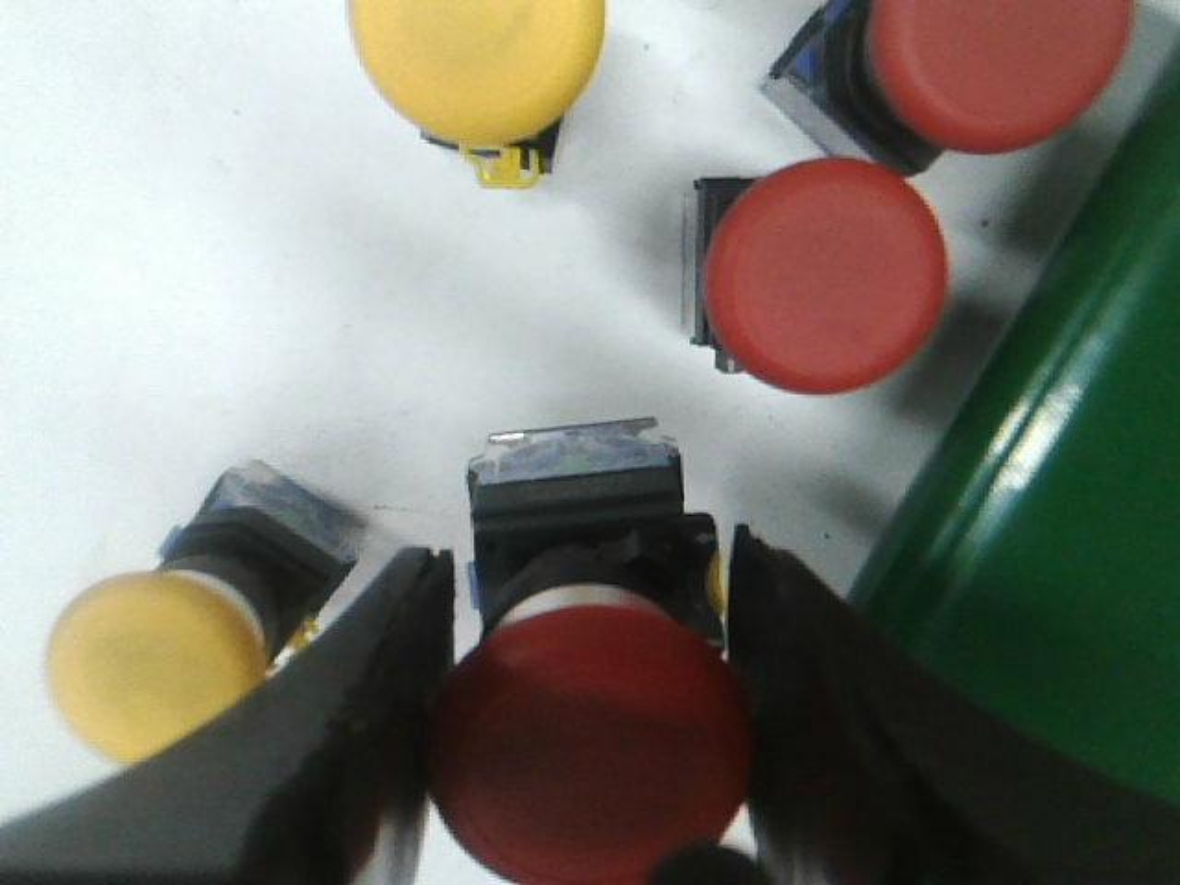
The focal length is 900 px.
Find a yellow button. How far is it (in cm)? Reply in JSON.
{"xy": [482, 72], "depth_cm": 13.8}
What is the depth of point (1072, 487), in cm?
15.8
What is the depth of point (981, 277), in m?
0.219
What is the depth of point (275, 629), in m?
0.185
